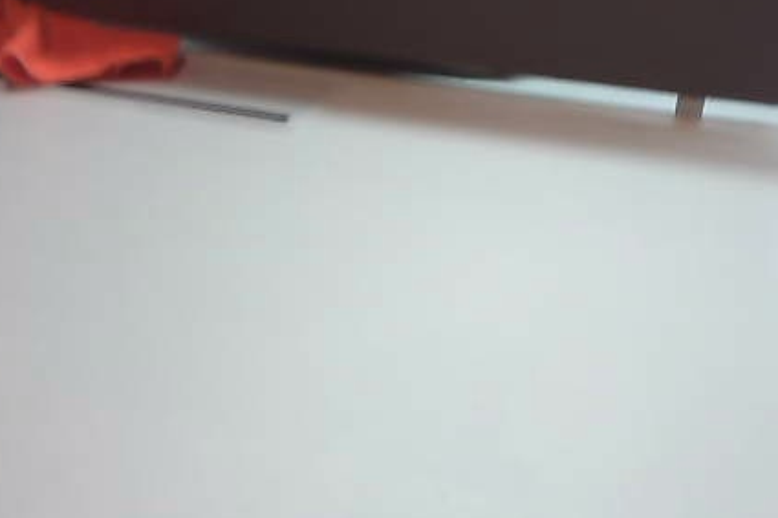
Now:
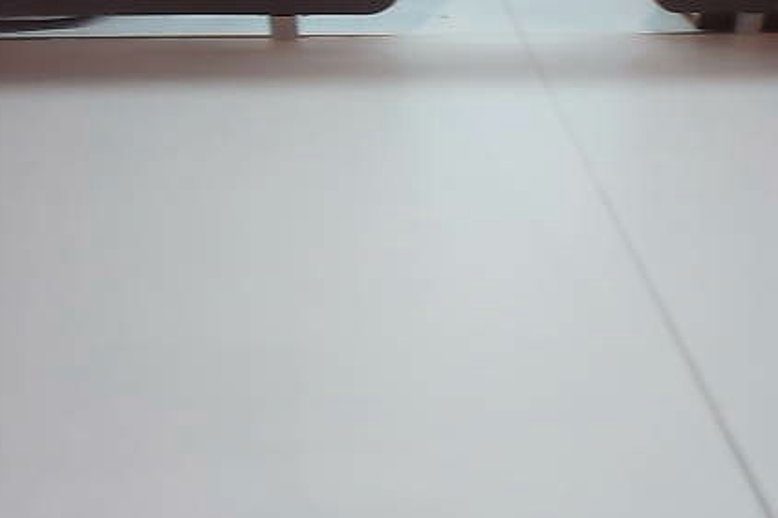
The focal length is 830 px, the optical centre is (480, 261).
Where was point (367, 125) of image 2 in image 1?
[770, 221]
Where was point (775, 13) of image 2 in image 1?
out of view
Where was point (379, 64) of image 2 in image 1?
out of view
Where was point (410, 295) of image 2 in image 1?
out of view
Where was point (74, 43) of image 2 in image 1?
[506, 98]
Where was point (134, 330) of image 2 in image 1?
[567, 383]
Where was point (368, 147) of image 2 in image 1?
[773, 245]
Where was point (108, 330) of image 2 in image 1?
[546, 377]
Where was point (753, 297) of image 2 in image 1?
out of view
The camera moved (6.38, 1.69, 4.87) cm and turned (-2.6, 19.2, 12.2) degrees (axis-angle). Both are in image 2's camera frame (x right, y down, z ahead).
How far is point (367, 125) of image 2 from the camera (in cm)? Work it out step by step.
Match in image 1: (770, 221)
Lens distortion: small
Corrected for the turn = (770, 221) rotated by (2.6, -19.2, -12.2) degrees = (465, 158)
Disparity in x = 465 - 367 = 98 px
Pixels from centre = 465 - 480 = -15 px
Depth = (focal length × move right - pixels from centre × move ahead) / disparity = (830 × 6.38 - (-15) × 4.87) / 98 = (5295.4 - (-73.05)) / 98 = 5368.45 / 98 = 54.8 cm
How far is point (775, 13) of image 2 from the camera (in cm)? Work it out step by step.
Match in image 1: out of view, so can't triangulate
Depth by eye ≈ 73.7 cm
